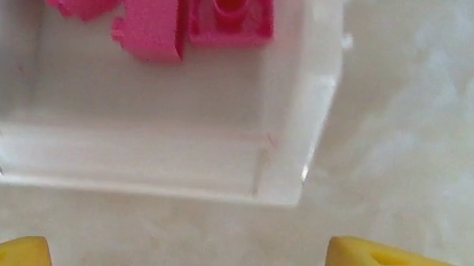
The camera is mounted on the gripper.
Q1. If one arm comes in from the left edge of the photo and another from the right, which arm is nearer to the magenta brick @ (151, 30), left or right?
A1. Left

Q2. Which way, right or left, should the magenta brick @ (151, 30) be pushed, as seen from the camera, to bring it to the middle of the picture?
A2. Right

